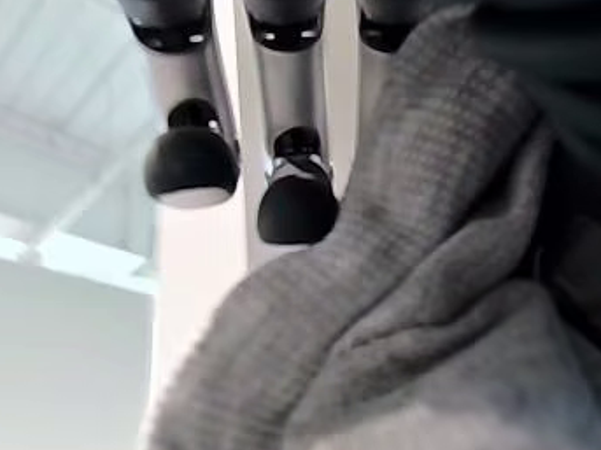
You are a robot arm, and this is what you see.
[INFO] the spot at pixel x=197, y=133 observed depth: 12.1 cm
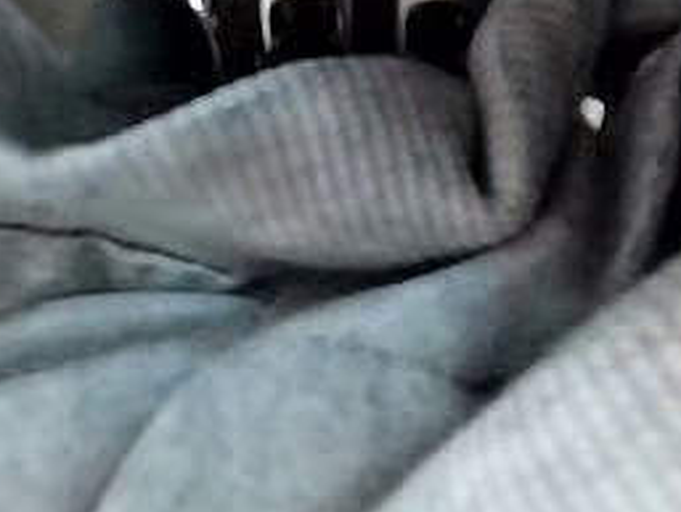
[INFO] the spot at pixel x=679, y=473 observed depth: 6.5 cm
